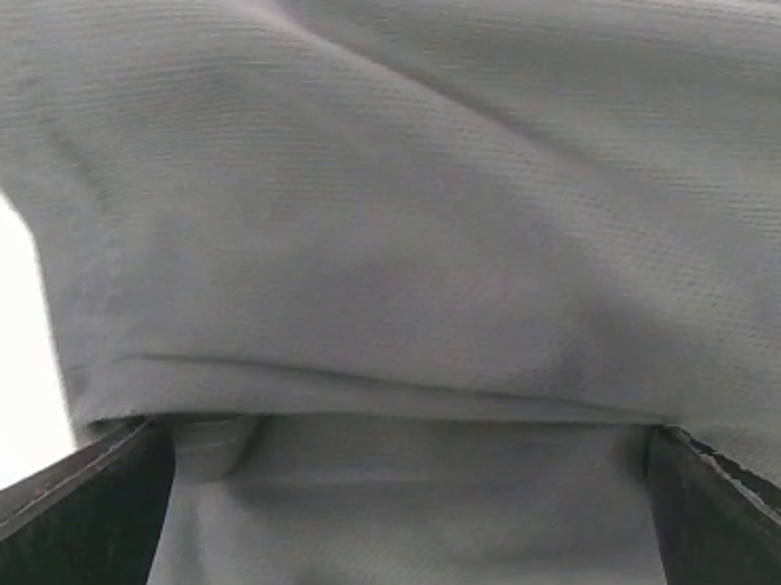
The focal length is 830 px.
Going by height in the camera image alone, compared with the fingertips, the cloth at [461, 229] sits higher.
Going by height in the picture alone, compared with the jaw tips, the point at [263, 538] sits lower.
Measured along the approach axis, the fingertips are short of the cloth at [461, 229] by 0.024 m.
